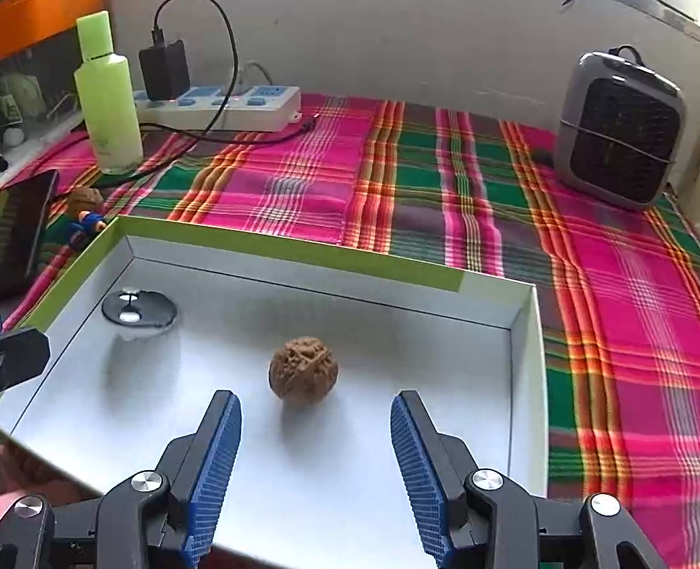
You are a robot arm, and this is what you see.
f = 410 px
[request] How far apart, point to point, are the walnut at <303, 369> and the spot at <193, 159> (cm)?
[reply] Straight line: 25.9 cm.
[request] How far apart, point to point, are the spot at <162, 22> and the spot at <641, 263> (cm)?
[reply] Straight line: 66.2 cm.
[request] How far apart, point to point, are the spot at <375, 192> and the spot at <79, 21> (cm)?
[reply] Straight line: 28.8 cm.
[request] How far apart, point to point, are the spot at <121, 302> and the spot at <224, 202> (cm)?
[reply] Straight line: 12.6 cm.
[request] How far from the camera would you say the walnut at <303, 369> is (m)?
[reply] It's about 0.167 m away.
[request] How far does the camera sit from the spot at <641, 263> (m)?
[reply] Depth: 0.270 m.
